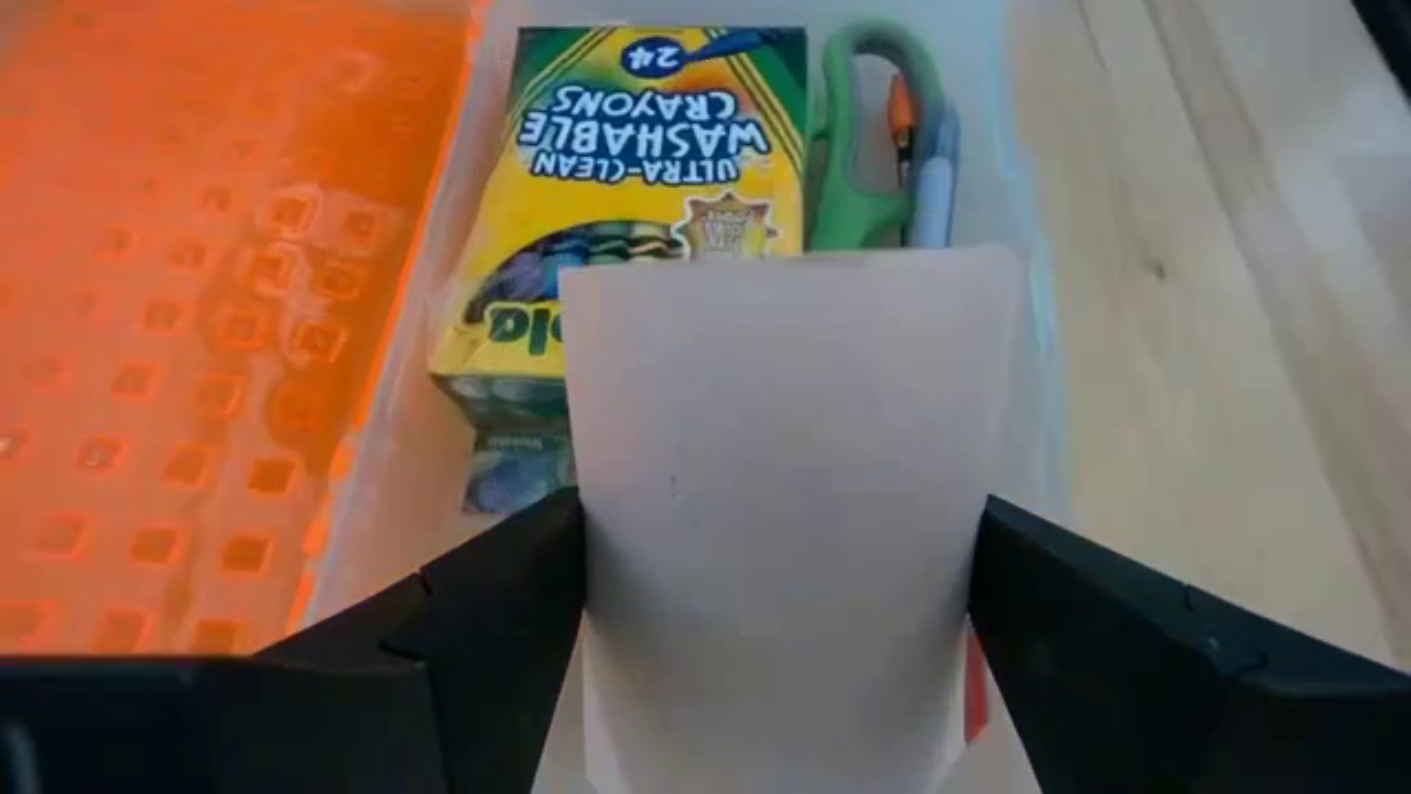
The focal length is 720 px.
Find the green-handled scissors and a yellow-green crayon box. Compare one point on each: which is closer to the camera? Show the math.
Green-handled scissors: pixel (854, 212), depth ≈ 18.0 cm
Yellow-green crayon box: pixel (649, 146), depth ≈ 15.2 cm
Depths: 15.2 < 18.0
Closer to the camera: yellow-green crayon box
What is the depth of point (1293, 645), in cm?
6.1
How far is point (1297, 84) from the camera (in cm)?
25.1
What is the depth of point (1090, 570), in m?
0.077
